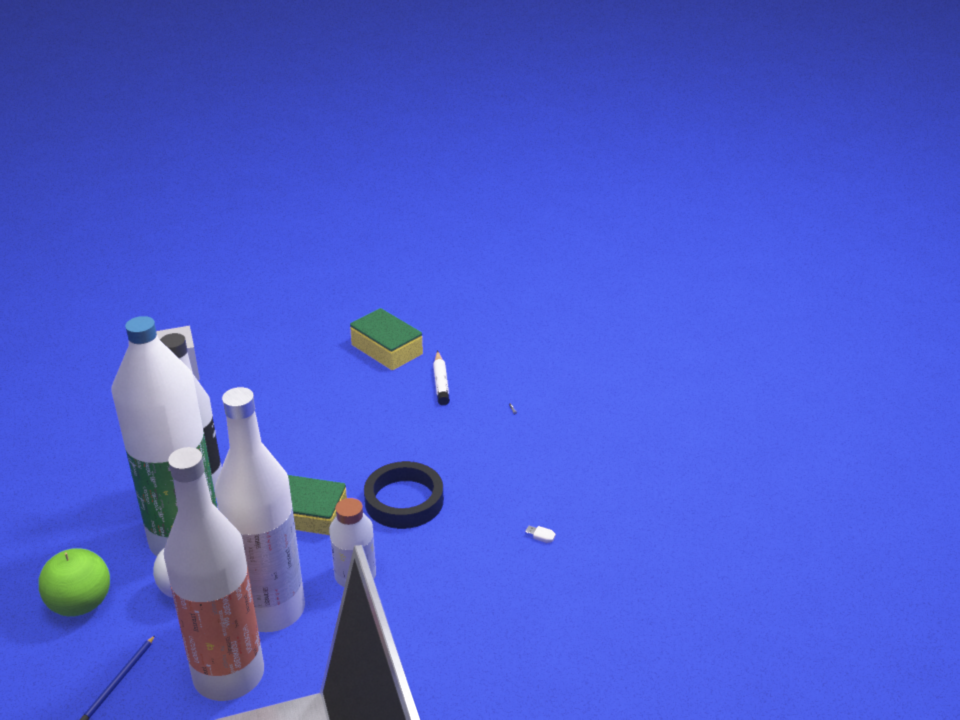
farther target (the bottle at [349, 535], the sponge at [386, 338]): the sponge
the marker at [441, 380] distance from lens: 5.3 ft
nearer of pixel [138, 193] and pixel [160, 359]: pixel [160, 359]
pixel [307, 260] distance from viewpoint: 6.3 ft
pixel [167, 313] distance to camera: 5.9 ft
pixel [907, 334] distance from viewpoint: 5.7 ft
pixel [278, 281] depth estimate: 6.1 ft
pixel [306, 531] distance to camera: 4.5 ft
